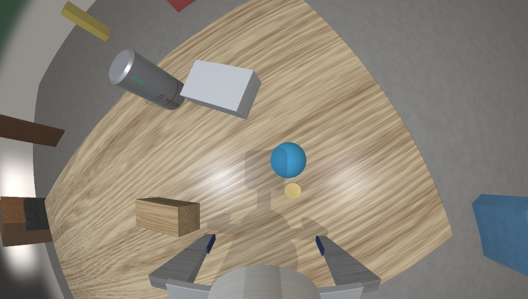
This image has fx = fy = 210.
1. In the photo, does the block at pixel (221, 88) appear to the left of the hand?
yes
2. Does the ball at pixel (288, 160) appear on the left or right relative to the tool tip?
right
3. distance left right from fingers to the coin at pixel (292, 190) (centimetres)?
3.5 cm right
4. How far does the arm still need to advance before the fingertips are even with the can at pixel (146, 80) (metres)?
about 0.083 m
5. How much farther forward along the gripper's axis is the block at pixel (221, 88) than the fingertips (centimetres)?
about 11.4 cm
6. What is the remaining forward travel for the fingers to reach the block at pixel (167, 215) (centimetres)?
about 7.9 cm
